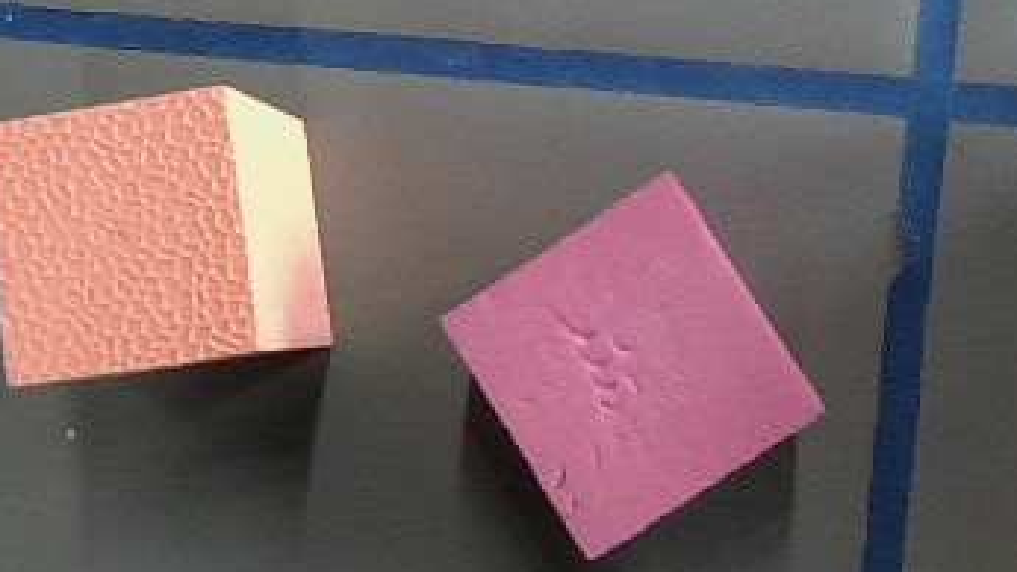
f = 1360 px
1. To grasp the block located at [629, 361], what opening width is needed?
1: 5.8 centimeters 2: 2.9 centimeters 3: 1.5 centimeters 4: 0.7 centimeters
1
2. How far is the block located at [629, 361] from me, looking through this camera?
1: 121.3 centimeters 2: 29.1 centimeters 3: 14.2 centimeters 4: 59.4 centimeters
2
